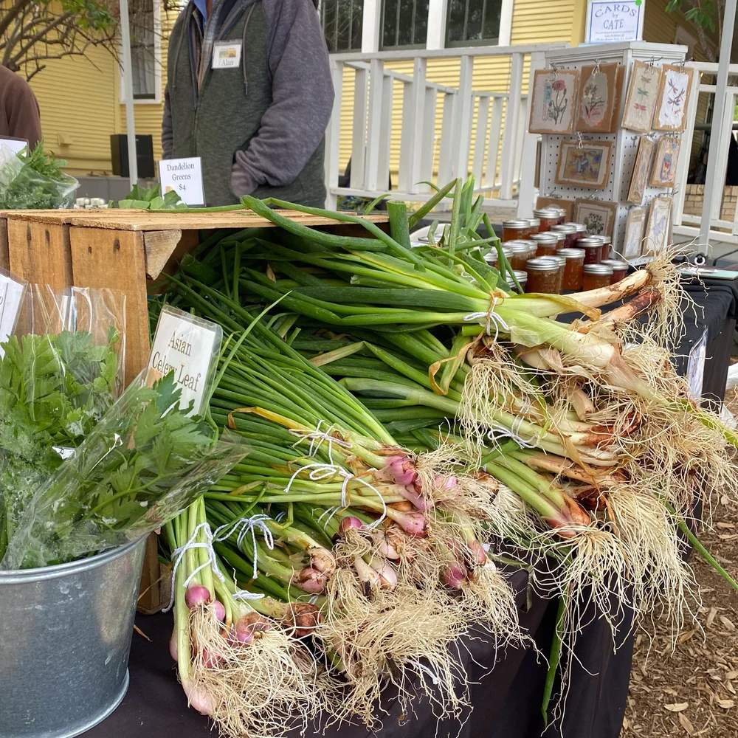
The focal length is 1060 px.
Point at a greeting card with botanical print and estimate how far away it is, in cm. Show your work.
Position in the image: (641, 97)
Opposite edges: (636, 130), (647, 64)
Span in the image = sqrt((647 - 636)**2 + (130 - 64)**2) = 67 px
Physical span ~ 15.9 cm
Distance from the camera = focal length * physical span / span in the image = 1060 * 15.9 / 67 = 251.6 cm
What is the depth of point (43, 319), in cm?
127.3
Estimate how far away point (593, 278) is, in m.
2.130
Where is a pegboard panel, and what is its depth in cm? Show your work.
Position in the image: (618, 139)
Opposite edges: (613, 246), (619, 44)
Span in the image = sqrt((619 - 613)**2 + (246 - 44)**2) = 202 px
Physical span ~ 49.5 cm
Distance from the camera = focal length * physical span / span in the image = 1060 * 49.5 / 202 = 259.8 cm
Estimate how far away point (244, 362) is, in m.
1.448
